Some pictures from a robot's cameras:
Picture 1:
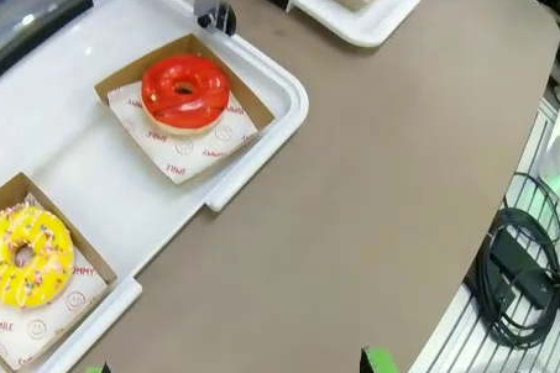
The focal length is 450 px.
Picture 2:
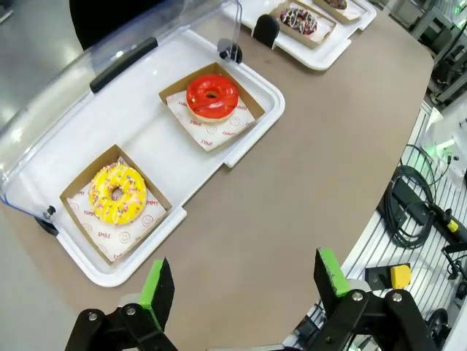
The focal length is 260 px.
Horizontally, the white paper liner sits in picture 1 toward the left.
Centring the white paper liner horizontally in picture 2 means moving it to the right.
